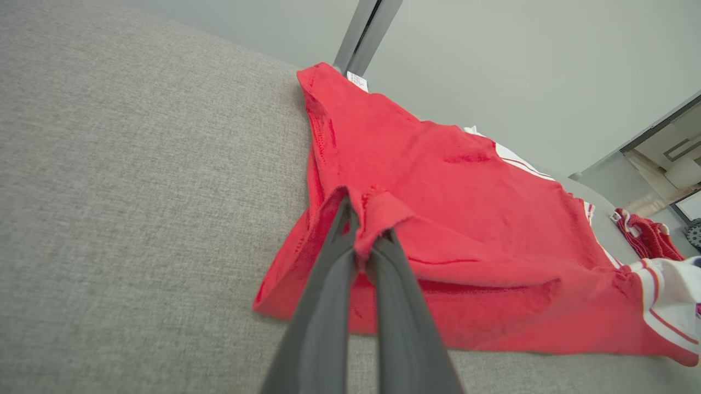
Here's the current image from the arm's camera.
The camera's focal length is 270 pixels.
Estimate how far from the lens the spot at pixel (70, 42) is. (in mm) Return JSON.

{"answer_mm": 173}

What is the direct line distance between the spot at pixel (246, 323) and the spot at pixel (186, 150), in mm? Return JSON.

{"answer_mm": 104}

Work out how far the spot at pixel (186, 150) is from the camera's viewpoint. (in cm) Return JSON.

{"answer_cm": 15.6}

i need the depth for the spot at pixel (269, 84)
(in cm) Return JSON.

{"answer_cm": 23.9}

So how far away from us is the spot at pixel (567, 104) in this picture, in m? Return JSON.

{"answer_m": 0.747}

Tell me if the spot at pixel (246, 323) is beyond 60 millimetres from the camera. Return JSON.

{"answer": true}

